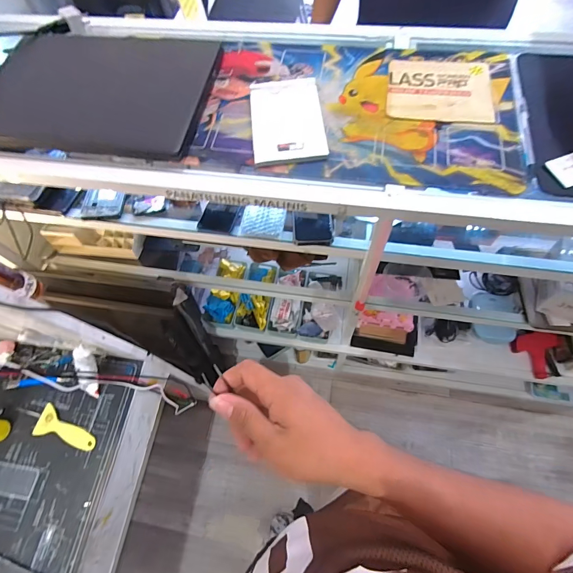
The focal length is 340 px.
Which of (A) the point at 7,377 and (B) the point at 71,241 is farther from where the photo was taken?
(B) the point at 71,241

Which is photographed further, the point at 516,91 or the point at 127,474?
the point at 127,474

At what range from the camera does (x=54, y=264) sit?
100.7cm

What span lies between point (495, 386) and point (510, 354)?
0.324 metres

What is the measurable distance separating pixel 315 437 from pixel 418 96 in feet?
1.679

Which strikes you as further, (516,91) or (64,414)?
(64,414)

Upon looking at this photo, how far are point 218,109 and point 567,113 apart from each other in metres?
0.513

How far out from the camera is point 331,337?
1.186m

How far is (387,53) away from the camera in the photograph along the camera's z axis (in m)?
0.574

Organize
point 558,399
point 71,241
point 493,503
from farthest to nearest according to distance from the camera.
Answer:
1. point 558,399
2. point 71,241
3. point 493,503

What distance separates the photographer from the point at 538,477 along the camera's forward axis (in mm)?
1219

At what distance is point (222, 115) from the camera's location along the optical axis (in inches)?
21.33

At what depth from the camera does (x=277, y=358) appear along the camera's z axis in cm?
142.0

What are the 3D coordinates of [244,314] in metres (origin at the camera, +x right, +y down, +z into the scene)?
(-0.141, 0.094, 1.169)

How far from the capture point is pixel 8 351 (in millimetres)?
709

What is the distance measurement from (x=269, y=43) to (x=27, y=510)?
2.971ft

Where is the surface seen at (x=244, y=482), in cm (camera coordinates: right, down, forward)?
(-15.5, 72.3, 127.1)

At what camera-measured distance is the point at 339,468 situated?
0.959 ft

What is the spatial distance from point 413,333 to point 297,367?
1.605 ft

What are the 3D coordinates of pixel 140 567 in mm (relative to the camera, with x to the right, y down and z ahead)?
(-496, 957, 1175)

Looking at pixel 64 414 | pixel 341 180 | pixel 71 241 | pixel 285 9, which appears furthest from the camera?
pixel 285 9

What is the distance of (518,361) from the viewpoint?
107.5 centimetres

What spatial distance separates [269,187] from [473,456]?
4.056 feet
